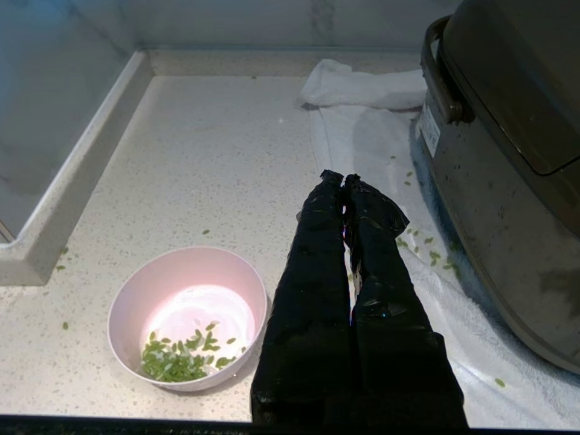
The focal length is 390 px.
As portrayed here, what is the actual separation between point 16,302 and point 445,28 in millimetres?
457

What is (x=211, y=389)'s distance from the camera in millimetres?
301

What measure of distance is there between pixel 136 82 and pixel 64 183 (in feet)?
0.78

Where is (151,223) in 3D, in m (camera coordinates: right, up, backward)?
(-0.145, -0.007, -0.420)

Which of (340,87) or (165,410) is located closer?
(165,410)

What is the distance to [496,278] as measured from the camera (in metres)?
0.30

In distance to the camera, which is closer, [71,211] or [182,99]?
[71,211]

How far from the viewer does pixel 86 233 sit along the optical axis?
16.20 inches

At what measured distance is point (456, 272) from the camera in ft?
1.20

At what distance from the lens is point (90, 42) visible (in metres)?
0.48

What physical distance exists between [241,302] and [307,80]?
16.04 inches

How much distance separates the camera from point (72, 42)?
0.44m

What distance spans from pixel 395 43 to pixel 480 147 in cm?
40.3

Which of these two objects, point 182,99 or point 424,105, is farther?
point 182,99

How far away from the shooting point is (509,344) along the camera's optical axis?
312 millimetres

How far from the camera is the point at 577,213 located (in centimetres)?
20.3

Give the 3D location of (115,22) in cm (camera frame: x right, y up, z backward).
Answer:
(-23.9, 26.7, -54.6)

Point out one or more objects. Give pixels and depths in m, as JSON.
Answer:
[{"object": "bowl", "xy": [187, 317], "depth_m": 0.340}]
